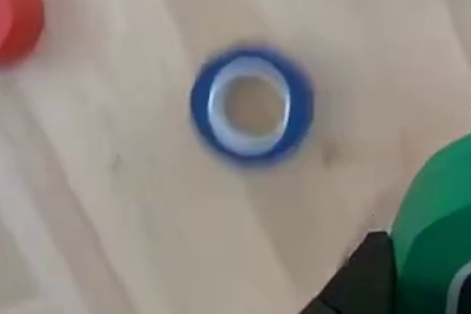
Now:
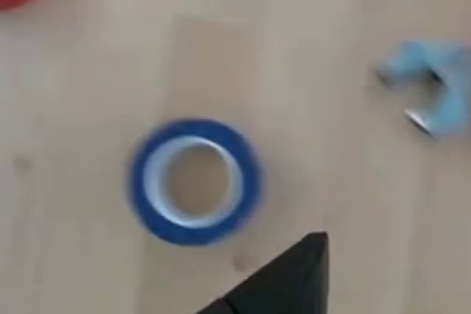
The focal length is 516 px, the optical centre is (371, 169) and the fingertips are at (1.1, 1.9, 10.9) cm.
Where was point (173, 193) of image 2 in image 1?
[241, 126]
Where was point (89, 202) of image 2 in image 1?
[184, 169]
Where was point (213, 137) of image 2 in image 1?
[243, 60]
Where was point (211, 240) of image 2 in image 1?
[295, 148]
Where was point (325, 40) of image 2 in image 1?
out of view
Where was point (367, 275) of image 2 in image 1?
[442, 110]
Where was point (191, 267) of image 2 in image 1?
[289, 181]
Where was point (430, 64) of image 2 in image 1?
out of view
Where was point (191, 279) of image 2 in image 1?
[295, 191]
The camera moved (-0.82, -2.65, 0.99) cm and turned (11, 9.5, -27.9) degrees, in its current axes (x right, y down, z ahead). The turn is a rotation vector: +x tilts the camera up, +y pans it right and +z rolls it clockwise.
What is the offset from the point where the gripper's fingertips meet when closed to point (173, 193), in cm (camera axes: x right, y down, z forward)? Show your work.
Same point in image 1: (241, 126)
Lens distortion: small
With the camera's turn undone = (241, 126) rotated by (-11, -9.5, 27.9) degrees = (164, 142)
Shift in y = 142 - 193 = -51 px
Pixels from centre = 142 - 169 = -27 px
Depth = (focal length * move down - pixels from centre * move ahead) / shift = (516 * (-2.65) - (-27) * 0.99) / (-51) = (-1367.4 - (-26.73)) / (-51) = -1340.67 / (-51) = 26.3 cm
Right of the camera = (x - centre x) * depth / focal length = (173 - 371) * 26.3 / 516 = -10.1 cm
Down from the camera = (y - centre y) * depth / focal length = (193 - 169) * 26.3 / 516 = 1.2 cm
From the fingertips = (right, down, depth) - fingertips = (-10.1, 1.2, 26.3) - (1.1, 1.9, 10.9) = (-11.2, -0.7, 15.4) cm
Between the fingers? no
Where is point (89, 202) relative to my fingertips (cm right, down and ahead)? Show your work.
Same point in image 1: (184, 169)
Lens distortion: small
With the camera's turn undone = (184, 169) rotated by (-11, -9.5, 27.9) degrees = (83, 152)
Shift in y = 152 - 202 = -50 px
Pixels from centre = 152 - 169 = -17 px
Depth = (focal length * move down - pixels from centre * move ahead) / shift = (516 * (-2.65) - (-17) * 0.99) / (-50) = (-1367.4 - (-16.83)) / (-50) = -1350.57 / (-50) = 27.0 cm
Right of the camera = (x - centre x) * depth / focal length = (89 - 371) * 27.0 / 516 = -14.8 cm
Down from the camera = (y - centre y) * depth / focal length = (202 - 169) * 27.0 / 516 = 1.7 cm
From the fingertips = (right, down, depth) - fingertips = (-14.8, 1.7, 27.0) - (1.1, 1.9, 10.9) = (-15.9, -0.2, 16.1) cm
Between the fingers? no
